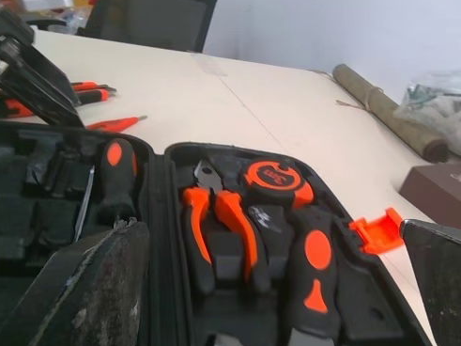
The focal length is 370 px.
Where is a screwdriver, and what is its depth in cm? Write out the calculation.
Pixel: (117, 164)
Endpoints: (100, 181), (134, 181)
Apparent size = 134 - 100 = 34 px
Actual size ≈ 2.3 cm
Distance from the camera = focal length × actual size / apparent size = 370 × 2.3 / 34 = 25.0 cm
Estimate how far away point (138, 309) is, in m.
0.089
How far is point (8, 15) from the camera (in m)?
0.290
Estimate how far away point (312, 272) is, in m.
0.234
